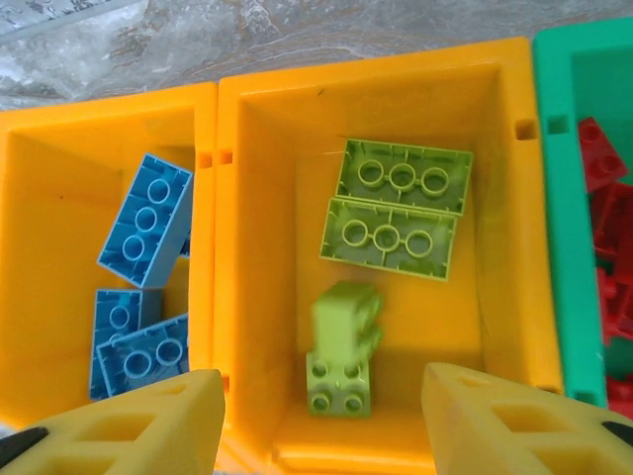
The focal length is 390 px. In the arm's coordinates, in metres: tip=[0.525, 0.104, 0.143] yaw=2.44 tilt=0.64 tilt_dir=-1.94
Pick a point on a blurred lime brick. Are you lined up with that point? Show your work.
Blurred lime brick: at (346, 316)
Spot straight below the gripper: (368, 342)
Gap right in the picture ≈ -0.007 m
Gap up in the picture ≈ 0.013 m
Picture right, in the arm's axes = (cos(yaw), sin(yaw)) = (cos(2.44), sin(2.44)) = (-0.764, 0.645)
Picture up, in the arm's axes = (-sin(yaw), cos(yaw)) = (-0.645, -0.764)
Move = gap right × picture right + gap up × picture up = -0.007 × (-0.764, 0.645) + 0.013 × (-0.645, -0.764) = (-0.003, -0.014) m
Goal = tip + move = (0.525, 0.104) + (-0.003, -0.014) = (0.522, 0.090) m
Length of the move = √((-0.003)² + (-0.014)²) = 0.014 m
Lined up (within 0.02 m)? 0.014 < 0.02, so yes
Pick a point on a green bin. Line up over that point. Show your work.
Green bin: at (565, 197)
Spot straight below the gripper: (368, 342)
Gap right in the picture ≈ 0.072 m
Gap up in the picture ≈ 0.052 m
Picture right, in the arm's axes = (cos(yaw), sin(yaw)) = (cos(2.44), sin(2.44)) = (-0.764, 0.645)
Picture up, in the arm's axes = (-sin(yaw), cos(yaw)) = (-0.645, -0.764)
Move = gap right × picture right + gap up × picture up = 0.072 × (-0.764, 0.645) + 0.052 × (-0.645, -0.764) = (-0.089, 0.007) m
Goal = tip + move = (0.525, 0.104) + (-0.089, 0.007) = (0.436, 0.111) m
Length of the move = √((-0.089)² + 0.007²) = 0.089 m
Lined up already (within 0.02 m)? 0.089 ≥ 0.02, so no
